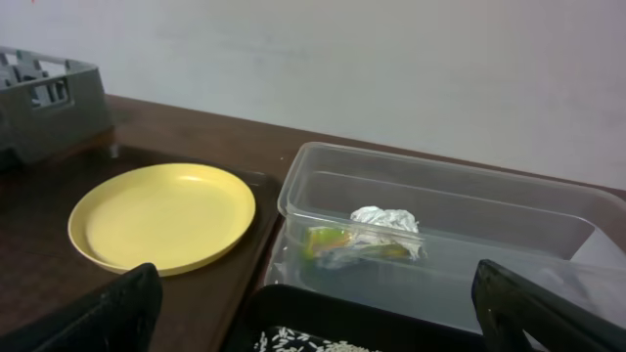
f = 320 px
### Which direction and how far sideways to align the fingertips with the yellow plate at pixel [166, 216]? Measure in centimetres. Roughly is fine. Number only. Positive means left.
+16

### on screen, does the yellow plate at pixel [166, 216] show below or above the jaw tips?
above

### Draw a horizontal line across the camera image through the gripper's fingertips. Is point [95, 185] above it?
yes

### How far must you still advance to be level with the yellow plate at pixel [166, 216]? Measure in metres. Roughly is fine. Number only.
0.23

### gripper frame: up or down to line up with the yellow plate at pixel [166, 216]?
down

